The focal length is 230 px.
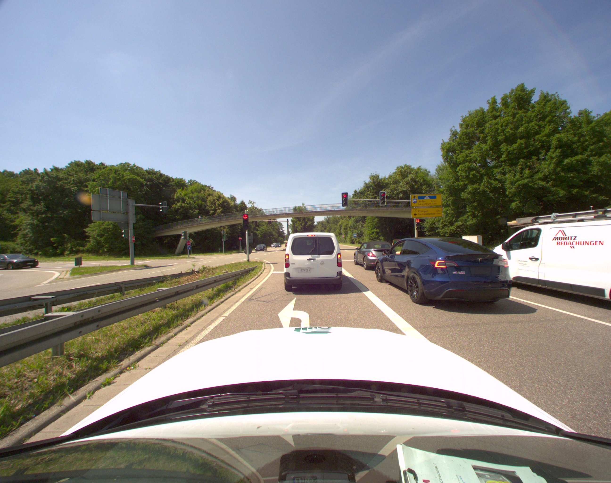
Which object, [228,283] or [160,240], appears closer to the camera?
[228,283]

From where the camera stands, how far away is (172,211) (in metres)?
51.0

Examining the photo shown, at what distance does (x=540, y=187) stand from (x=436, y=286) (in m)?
19.4

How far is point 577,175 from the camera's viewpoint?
15.7 meters

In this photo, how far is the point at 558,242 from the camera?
566 cm

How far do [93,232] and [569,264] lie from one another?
203ft

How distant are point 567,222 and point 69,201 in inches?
2642

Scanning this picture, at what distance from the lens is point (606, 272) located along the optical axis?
4726 millimetres

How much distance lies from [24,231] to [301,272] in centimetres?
7736

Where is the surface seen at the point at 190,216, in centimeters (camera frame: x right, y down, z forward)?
(-2716, -540, 5216)

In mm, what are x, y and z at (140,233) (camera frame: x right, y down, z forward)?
(-32257, -1341, 43652)

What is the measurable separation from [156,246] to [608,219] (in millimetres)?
56110

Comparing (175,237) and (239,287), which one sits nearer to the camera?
(239,287)

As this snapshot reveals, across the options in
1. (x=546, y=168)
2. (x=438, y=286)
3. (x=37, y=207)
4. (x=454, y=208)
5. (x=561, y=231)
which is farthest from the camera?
(x=37, y=207)

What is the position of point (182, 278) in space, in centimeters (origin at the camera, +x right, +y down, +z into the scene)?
(-505, 151, 906)

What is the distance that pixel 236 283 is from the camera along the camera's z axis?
26.3 ft

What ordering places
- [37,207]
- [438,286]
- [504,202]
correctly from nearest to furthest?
1. [438,286]
2. [504,202]
3. [37,207]

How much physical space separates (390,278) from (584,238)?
4.42 m

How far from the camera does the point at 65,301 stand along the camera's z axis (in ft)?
17.4

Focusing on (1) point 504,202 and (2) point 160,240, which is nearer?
(1) point 504,202

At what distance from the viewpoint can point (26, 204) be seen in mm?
44290

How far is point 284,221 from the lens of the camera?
42299 mm

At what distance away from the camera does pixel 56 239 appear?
44.2m
